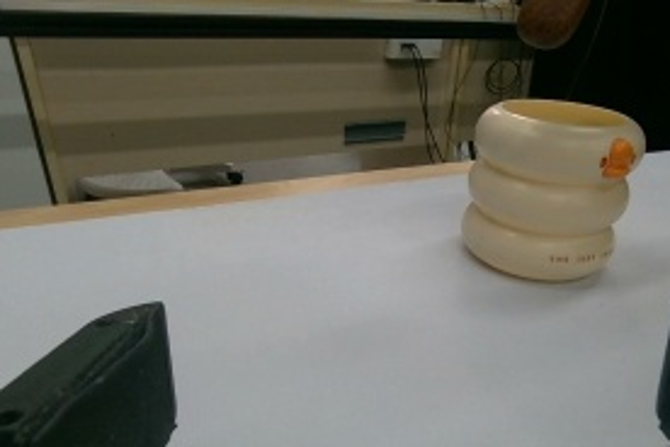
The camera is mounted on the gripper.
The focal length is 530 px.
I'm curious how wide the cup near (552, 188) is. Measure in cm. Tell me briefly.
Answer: The width of the cup near (552, 188) is 9.7 centimeters.
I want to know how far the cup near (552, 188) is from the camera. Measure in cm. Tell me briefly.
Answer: The cup near (552, 188) is at a depth of 31.2 centimeters.
